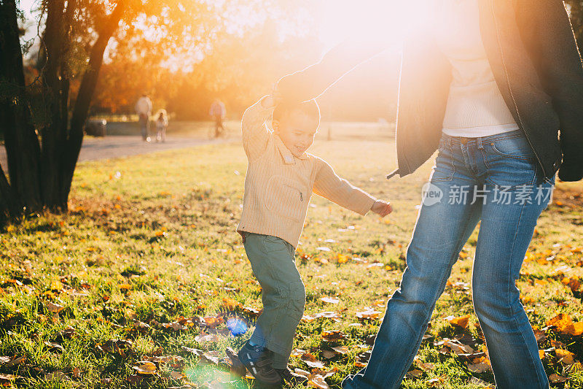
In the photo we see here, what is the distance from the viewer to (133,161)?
1488cm

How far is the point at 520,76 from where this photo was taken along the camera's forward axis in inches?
77.6

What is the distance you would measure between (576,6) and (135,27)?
311 inches

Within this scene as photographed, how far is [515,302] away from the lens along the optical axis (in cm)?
218

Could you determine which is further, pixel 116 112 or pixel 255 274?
pixel 116 112

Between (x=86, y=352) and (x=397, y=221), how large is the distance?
18.2ft

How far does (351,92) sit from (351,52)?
191ft

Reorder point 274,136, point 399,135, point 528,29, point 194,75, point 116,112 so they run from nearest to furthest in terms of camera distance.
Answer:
point 528,29 → point 399,135 → point 274,136 → point 194,75 → point 116,112

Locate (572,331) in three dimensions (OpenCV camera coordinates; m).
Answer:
(1.97, 0.96, 3.46)

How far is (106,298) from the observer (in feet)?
13.0

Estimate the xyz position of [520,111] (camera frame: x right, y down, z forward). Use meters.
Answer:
(0.92, -0.33, 1.99)

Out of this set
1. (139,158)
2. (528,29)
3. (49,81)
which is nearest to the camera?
(528,29)

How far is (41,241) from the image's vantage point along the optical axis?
5473mm

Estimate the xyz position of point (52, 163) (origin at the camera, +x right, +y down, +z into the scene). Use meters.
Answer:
(-3.33, -0.43, 6.88)

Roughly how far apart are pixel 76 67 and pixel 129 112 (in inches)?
1947

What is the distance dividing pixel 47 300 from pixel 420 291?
9.48ft

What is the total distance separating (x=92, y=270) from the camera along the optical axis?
182 inches

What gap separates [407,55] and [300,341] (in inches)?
81.2

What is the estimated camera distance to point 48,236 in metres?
5.73

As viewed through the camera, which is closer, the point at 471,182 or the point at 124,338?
the point at 471,182

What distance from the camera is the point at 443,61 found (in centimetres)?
226

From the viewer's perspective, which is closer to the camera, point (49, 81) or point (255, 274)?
point (255, 274)

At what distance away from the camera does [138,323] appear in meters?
3.56
